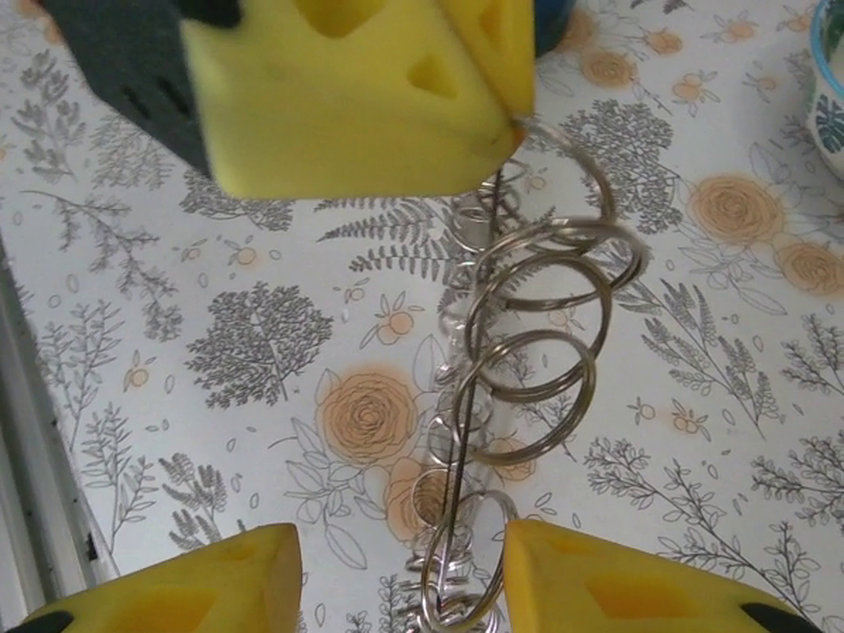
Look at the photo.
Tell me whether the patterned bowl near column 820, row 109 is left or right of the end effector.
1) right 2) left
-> 1
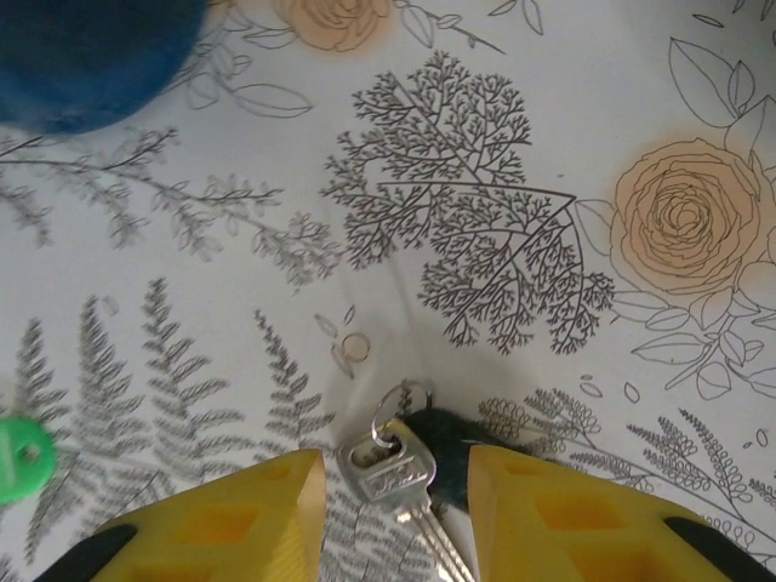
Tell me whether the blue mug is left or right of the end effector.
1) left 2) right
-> 1
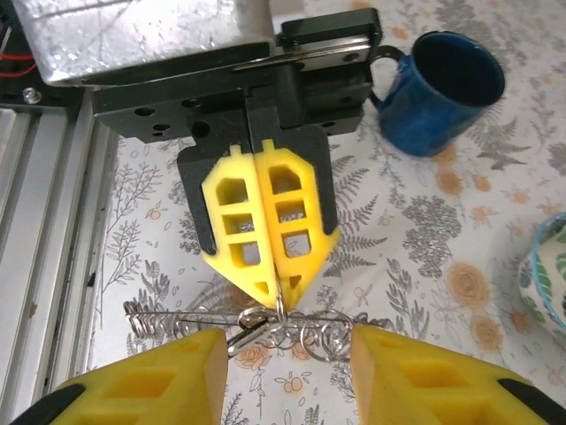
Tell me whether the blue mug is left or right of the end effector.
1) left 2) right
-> 2
